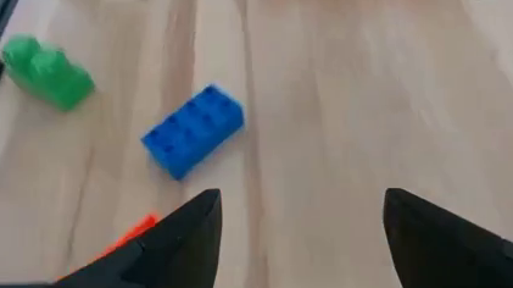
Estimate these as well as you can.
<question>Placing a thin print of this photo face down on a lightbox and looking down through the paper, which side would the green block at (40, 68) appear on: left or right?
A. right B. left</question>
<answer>A</answer>
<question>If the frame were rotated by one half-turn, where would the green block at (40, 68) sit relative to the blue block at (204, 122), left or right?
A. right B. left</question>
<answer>A</answer>
